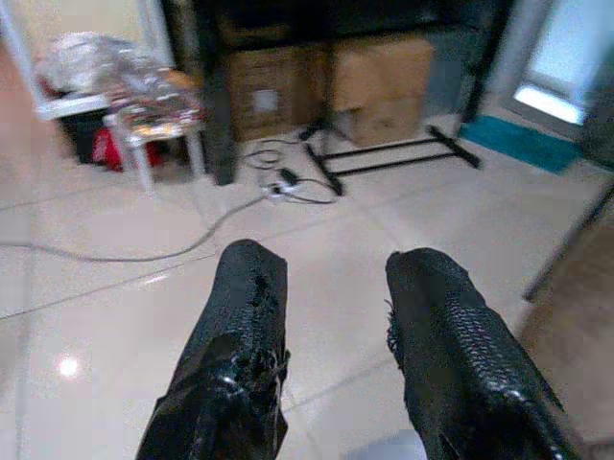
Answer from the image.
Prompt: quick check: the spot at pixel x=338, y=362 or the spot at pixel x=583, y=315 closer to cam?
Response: The spot at pixel x=583, y=315.

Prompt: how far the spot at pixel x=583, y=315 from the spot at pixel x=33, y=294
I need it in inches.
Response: 50.3 in.

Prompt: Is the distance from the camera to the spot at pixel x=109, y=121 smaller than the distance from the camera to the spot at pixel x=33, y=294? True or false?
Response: False.

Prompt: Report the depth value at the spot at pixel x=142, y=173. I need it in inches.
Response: 53.9 in.

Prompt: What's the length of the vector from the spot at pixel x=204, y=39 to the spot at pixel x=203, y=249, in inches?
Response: 25.1 in.

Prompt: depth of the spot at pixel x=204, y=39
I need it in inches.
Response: 45.9 in.

